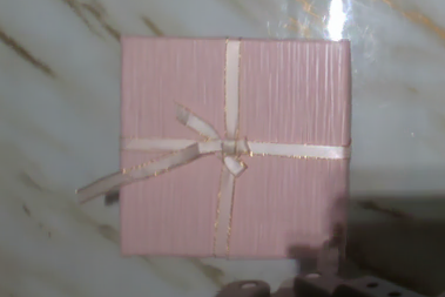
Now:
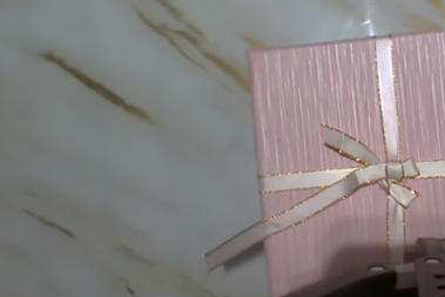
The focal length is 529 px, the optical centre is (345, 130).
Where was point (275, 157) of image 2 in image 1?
[135, 125]
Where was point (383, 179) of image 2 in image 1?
[219, 151]
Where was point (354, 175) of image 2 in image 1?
[196, 146]
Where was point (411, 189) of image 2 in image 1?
[241, 162]
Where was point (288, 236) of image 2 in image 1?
[138, 187]
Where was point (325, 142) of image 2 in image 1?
[177, 117]
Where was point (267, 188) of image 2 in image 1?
[125, 147]
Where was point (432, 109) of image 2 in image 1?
[267, 101]
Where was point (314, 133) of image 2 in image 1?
[168, 108]
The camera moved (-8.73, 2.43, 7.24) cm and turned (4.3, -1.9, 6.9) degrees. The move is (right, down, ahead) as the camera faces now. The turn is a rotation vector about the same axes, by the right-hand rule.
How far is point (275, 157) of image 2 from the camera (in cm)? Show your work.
Match in image 1: (135, 125)
Lens distortion: small
Without the rotation = (135, 125) rotated by (-4.3, 1.9, -6.9) degrees = (158, 189)
Shift in x = 158 − 275 = -117 px
Pixels from centre = 158 − 345 = -187 px
Depth = (focal length × move right − pixels from centre × move ahead) / shift = (529 × (-8.73) − (-187) × 7.24) / (-117) = (-4618.17 − (-1353.88)) / (-117) = -3264.29 / (-117) = 27.9 cm
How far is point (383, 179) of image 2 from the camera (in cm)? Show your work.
Match in image 1: (219, 151)
Lens distortion: small
Without the rotation = (219, 151) rotated by (-4.3, 1.9, -6.9) degrees = (242, 205)
Shift in x = 242 − 383 = -141 px
Pixels from centre = 242 − 345 = -103 px
Depth = (focal length × move right − pixels from centre × move ahead) / shift = (529 × (-8.73) − (-103) × 7.24) / (-141) = (-4618.17 − (-745.72)) / (-141) = -3872.45 / (-141) = 27.5 cm
